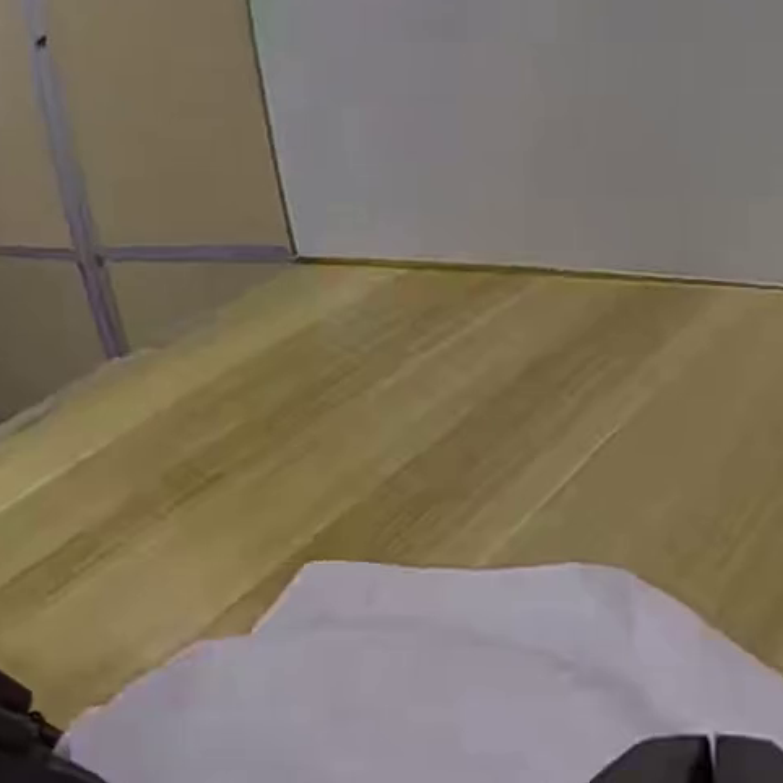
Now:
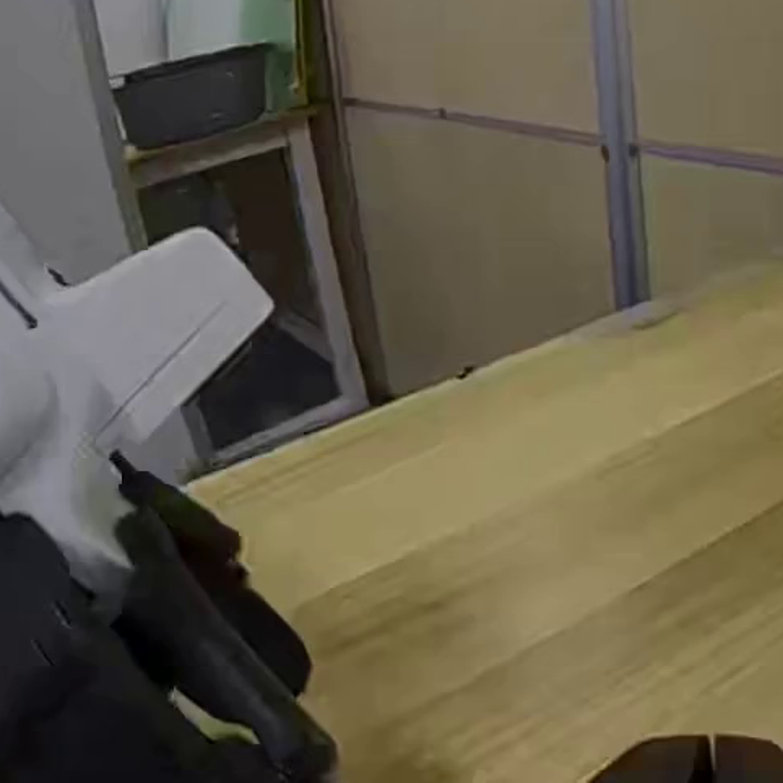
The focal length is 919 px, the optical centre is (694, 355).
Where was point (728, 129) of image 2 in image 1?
[159, 227]
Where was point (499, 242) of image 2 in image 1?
[28, 362]
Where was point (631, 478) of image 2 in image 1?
out of view
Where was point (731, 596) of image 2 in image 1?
out of view
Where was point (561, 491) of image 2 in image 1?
out of view
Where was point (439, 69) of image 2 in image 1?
out of view
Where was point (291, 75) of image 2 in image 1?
out of view
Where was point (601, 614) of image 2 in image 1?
out of view
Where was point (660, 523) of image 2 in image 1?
out of view
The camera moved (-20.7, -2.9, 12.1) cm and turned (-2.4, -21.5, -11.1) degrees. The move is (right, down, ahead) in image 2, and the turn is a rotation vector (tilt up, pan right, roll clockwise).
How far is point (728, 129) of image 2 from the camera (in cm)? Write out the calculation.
In image 1: (159, 227)
Lens distortion: too large to triangulate
Depth by eye ≈ 88.1 cm
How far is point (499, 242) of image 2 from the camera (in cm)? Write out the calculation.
In image 1: (28, 362)
Lens distortion: too large to triangulate
Depth by eye ≈ 131.2 cm
